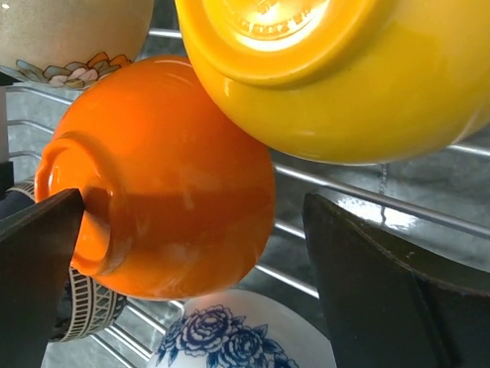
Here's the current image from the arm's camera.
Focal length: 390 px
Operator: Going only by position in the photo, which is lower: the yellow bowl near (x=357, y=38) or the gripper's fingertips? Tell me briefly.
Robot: The gripper's fingertips are lower in the photo.
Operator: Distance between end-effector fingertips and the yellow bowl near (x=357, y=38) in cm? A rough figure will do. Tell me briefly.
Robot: 9 cm.
